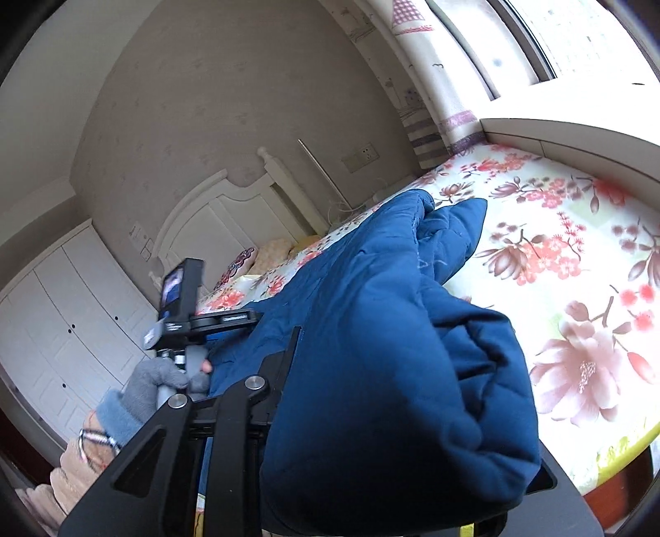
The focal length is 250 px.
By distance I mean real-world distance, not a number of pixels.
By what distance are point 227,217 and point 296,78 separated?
0.901 metres

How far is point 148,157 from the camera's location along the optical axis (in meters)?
1.323

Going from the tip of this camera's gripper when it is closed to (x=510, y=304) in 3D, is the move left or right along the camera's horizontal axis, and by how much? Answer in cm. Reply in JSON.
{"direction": "right", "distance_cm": 14.3}

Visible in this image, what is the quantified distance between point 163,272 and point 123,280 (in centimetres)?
71.8

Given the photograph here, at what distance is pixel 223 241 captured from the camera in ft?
5.046

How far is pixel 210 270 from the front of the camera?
168.3 cm

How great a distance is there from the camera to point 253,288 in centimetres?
69.1

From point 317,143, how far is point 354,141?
190mm

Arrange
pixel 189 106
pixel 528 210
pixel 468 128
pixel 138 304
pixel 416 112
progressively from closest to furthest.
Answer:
pixel 528 210
pixel 468 128
pixel 416 112
pixel 189 106
pixel 138 304

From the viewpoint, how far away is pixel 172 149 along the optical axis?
1283 mm

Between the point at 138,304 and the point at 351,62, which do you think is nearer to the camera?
the point at 351,62

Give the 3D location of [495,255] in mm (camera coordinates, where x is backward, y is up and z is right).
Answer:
(-218, 18, 167)

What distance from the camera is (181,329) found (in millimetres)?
229

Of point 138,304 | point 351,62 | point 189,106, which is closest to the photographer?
point 351,62

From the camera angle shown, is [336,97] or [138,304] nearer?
[336,97]

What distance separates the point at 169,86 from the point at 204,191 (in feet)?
2.669

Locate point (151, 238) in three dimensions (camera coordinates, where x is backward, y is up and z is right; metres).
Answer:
(-1.676, 0.285, -1.440)

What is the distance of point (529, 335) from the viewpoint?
0.433 feet

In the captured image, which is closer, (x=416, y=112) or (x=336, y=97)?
(x=416, y=112)

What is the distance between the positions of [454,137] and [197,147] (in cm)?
141.6

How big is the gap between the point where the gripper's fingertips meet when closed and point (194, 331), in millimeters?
181

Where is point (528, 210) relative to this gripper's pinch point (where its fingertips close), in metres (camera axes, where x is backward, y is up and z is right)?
(-0.091, 0.108, 0.228)

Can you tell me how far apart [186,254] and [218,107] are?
1.045 m

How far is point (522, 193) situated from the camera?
0.248m

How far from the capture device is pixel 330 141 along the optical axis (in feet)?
3.861

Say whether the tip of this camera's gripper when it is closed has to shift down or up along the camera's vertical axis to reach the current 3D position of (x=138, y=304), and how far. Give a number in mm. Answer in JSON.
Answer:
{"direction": "down", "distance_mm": 281}

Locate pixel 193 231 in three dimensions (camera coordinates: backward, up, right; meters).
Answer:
(-1.539, 0.282, -0.923)
